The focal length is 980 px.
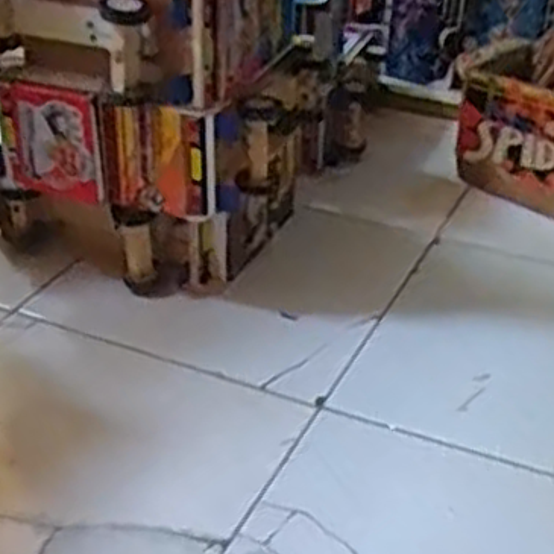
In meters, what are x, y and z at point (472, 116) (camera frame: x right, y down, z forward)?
(0.266, -0.217, 1.353)

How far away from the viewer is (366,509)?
2.944ft

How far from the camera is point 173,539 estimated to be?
34.14 inches

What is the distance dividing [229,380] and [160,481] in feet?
0.55

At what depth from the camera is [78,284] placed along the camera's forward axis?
1227 mm

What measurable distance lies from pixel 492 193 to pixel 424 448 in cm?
53.0

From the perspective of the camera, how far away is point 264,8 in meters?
1.09

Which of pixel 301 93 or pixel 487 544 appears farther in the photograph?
pixel 301 93

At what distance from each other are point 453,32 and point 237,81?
0.67 metres

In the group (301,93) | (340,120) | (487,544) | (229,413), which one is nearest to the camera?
(487,544)

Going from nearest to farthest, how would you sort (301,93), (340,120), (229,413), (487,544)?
(487,544)
(229,413)
(301,93)
(340,120)

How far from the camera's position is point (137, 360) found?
1.10 meters

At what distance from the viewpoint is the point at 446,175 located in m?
1.42

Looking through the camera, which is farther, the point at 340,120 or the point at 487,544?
the point at 340,120

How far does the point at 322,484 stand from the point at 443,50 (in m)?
0.91

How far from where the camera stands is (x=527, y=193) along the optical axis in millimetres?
1341

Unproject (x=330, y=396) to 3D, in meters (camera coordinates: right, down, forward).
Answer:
(0.056, 0.127, 1.033)

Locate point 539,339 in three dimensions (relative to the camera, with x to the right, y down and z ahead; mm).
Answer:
(299, 71, 1114)

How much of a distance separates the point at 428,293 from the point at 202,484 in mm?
411

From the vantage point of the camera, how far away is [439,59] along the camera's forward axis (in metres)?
1.62

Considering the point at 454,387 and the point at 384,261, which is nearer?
the point at 454,387

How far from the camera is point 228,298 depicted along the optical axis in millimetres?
1224

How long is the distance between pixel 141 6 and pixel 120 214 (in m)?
0.26
